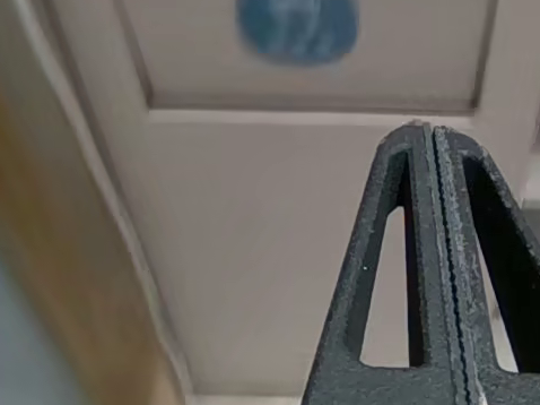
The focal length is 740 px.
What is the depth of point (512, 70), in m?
0.62
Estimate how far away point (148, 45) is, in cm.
63.7
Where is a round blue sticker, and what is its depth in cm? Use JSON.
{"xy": [293, 5], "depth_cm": 59.6}
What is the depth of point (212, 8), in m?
0.60
